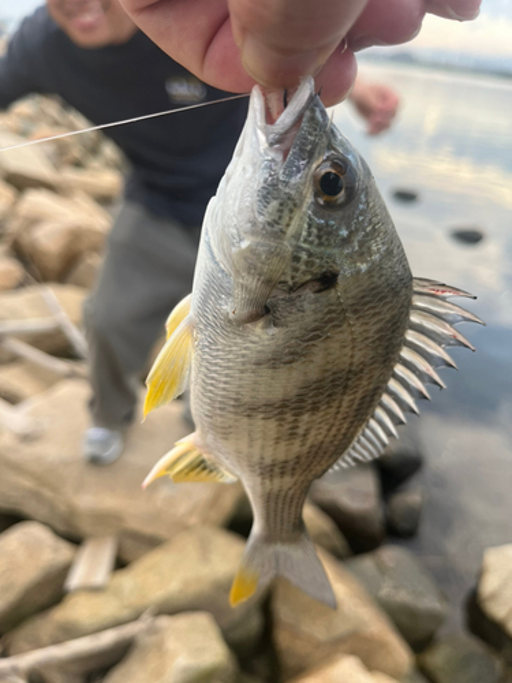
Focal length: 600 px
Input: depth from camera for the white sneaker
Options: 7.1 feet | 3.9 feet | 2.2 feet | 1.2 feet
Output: 7.1 feet
